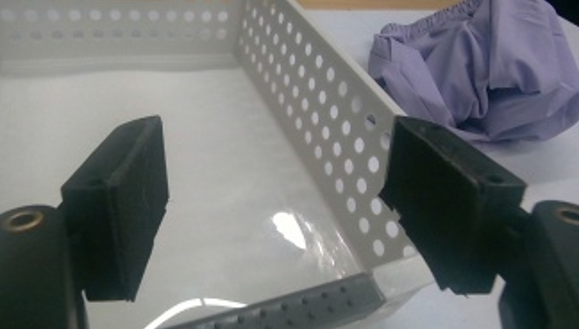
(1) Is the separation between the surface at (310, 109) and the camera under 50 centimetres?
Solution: Yes.
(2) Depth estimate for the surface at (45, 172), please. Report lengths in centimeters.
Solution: 21.8
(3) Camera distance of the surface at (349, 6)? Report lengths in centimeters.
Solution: 58.2
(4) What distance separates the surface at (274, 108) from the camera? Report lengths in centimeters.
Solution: 29.8
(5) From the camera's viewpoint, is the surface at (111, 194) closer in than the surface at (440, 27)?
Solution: Yes.
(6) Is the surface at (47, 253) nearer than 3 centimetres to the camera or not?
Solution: No.
